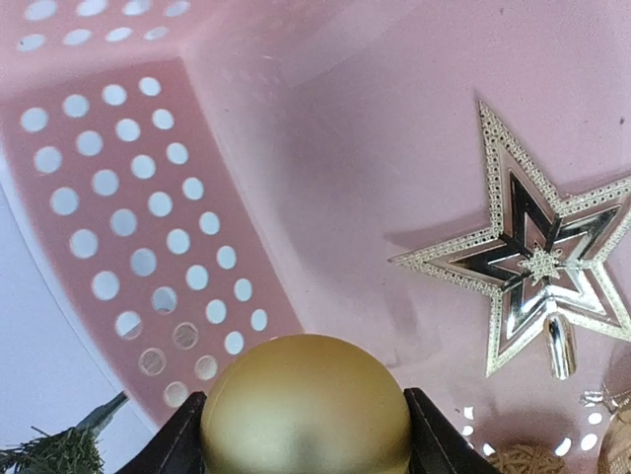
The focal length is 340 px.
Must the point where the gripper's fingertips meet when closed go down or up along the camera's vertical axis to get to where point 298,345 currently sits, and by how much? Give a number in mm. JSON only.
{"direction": "up", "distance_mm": 25}

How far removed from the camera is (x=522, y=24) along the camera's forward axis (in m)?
0.063

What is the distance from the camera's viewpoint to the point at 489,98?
0.077 meters

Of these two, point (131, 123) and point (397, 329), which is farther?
point (397, 329)

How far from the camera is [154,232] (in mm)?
110

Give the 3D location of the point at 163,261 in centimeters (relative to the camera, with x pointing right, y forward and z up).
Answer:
(-5.1, 11.0, -0.8)

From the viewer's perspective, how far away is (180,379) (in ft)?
0.352

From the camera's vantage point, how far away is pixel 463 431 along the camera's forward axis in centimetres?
13.4

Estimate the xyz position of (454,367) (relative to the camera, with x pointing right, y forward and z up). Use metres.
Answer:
(0.058, 0.121, -0.052)

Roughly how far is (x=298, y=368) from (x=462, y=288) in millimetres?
63

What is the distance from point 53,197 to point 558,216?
14.9cm

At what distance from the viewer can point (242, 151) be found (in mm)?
130

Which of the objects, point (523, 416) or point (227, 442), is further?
point (523, 416)

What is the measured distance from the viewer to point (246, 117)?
0.121m

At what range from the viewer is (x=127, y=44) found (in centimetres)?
9.6

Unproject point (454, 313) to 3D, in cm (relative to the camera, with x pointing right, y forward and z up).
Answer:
(5.1, 11.1, -2.7)

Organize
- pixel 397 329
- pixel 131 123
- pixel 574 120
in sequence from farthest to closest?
pixel 397 329, pixel 131 123, pixel 574 120

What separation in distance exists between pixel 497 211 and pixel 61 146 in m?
0.136

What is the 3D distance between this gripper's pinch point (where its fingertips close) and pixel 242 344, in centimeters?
4.5

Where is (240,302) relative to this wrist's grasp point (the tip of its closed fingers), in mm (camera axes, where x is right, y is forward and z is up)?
(-27, 39, 26)

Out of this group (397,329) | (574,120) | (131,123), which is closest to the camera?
(574,120)

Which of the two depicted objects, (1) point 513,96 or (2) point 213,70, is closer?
(1) point 513,96

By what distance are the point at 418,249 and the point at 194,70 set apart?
112mm

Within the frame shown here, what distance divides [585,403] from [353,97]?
14.7 cm

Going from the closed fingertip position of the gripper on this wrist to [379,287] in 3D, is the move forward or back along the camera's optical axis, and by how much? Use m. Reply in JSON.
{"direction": "forward", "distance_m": 0.031}

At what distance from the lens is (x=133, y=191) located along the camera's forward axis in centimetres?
10.5

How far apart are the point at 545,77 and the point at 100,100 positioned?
0.138 m
